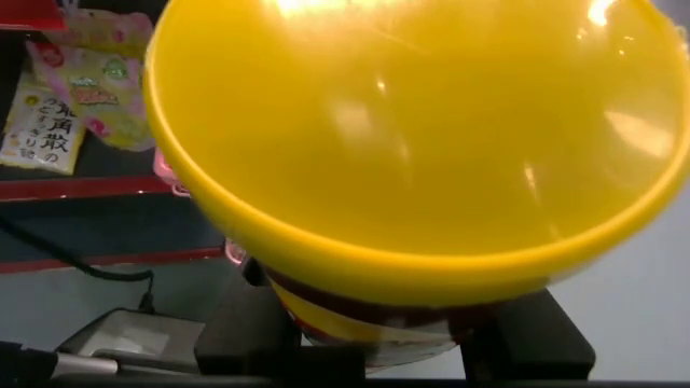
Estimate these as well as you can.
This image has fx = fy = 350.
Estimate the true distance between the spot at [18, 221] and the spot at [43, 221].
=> Estimated: 6 centimeters.
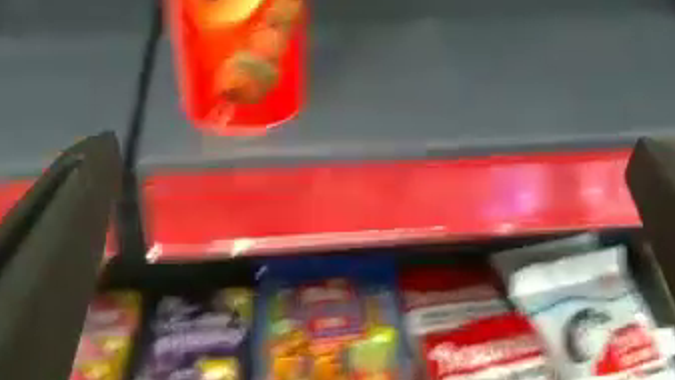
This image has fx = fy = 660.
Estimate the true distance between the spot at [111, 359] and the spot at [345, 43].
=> Estimated: 43 centimeters.
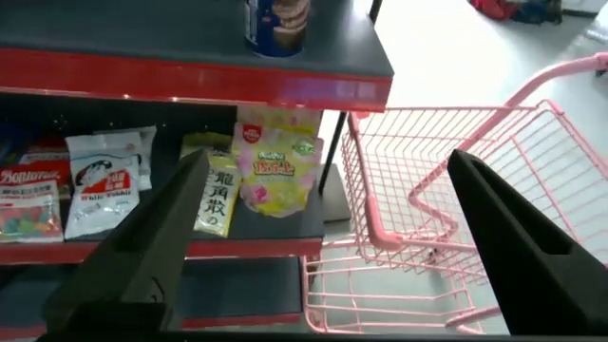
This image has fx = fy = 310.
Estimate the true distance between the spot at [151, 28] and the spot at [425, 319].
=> Estimated: 114 centimeters.
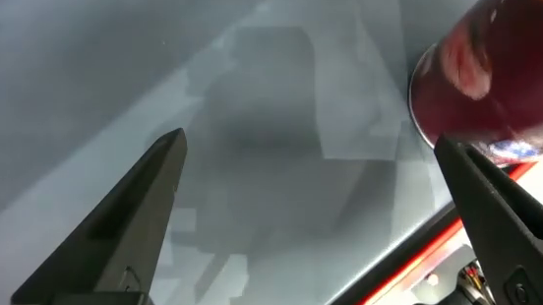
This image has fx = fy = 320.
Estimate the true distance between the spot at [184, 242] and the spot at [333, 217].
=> Estimated: 7 centimeters.
